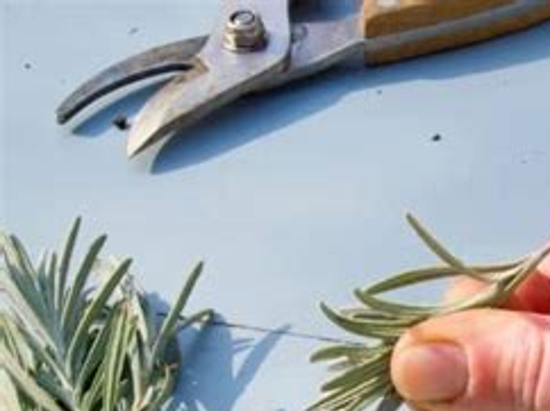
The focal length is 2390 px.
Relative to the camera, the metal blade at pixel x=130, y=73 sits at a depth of 656mm.
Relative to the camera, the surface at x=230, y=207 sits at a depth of 635mm.
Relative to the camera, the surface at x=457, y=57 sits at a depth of 674mm.
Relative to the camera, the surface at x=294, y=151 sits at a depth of 648mm.
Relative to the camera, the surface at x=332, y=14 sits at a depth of 680mm.
